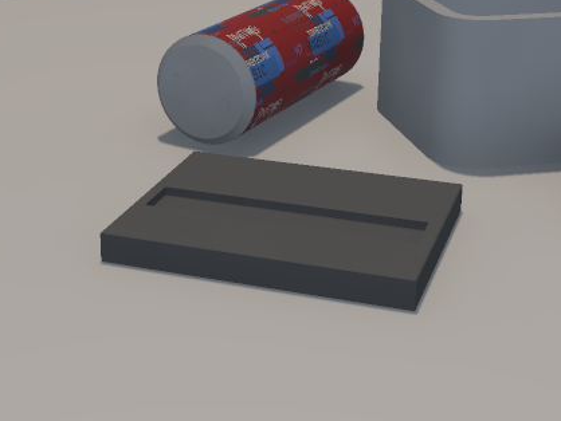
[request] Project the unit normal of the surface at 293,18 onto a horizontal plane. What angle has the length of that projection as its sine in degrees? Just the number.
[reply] 30
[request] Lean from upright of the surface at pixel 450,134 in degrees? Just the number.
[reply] 0
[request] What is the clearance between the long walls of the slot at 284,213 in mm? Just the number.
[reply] 21
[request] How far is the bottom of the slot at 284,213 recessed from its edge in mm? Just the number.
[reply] 3
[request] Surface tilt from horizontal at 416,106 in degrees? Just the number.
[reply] 90
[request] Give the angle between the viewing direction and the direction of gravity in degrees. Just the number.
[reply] 68
